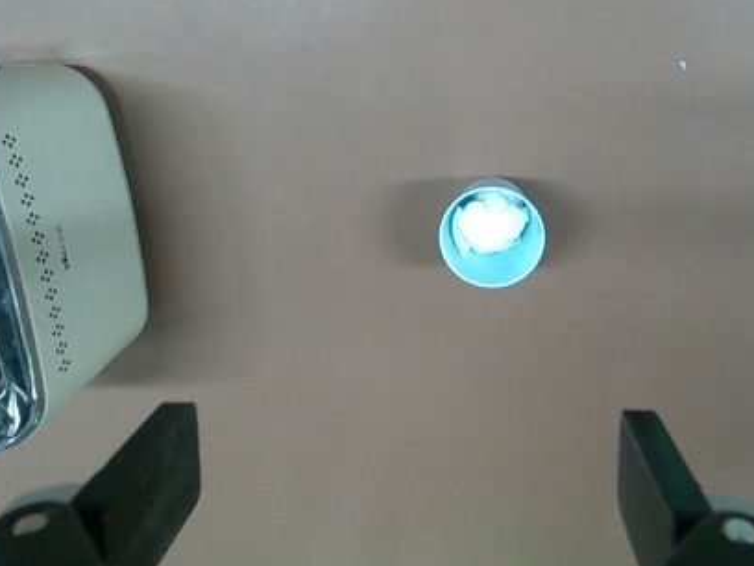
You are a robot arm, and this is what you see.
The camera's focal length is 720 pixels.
How far forward along the approach axis does the bright sky-blue plastic cup at 488,270 sit relative to the gripper's fingertips?
roughly 15.0 inches
What lateral offset separates the bright sky-blue plastic cup at 488,270 from the gripper's fingertips?
1.4 inches right
